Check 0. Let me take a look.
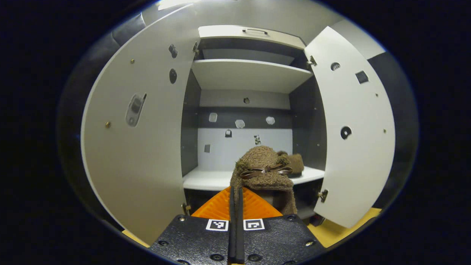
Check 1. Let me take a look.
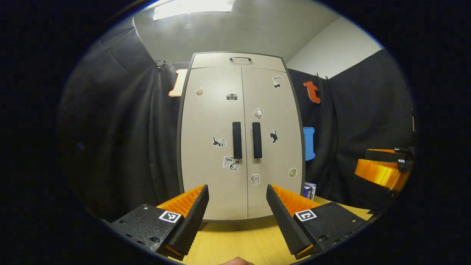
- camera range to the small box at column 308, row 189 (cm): 40.8
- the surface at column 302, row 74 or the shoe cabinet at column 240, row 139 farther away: surface at column 302, row 74
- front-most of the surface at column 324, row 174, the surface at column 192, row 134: surface at column 192, row 134
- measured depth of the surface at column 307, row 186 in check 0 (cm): 39.5
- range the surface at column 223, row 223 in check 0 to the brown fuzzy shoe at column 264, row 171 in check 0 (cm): 9.5
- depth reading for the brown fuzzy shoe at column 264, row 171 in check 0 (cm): 14.3
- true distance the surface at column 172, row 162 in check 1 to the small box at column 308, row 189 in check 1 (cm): 81.3
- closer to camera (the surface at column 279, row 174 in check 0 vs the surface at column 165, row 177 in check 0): surface at column 279, row 174 in check 0
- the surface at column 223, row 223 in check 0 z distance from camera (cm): 6.1
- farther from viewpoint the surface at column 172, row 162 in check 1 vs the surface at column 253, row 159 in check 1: surface at column 172, row 162 in check 1
